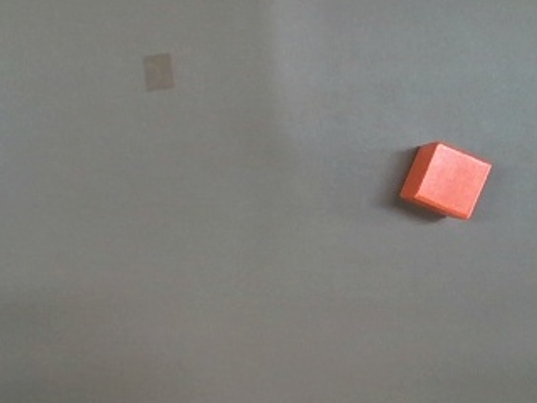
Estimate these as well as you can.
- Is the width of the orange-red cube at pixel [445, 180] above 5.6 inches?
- No
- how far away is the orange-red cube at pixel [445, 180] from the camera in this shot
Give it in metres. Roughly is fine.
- Maybe 0.52 metres.
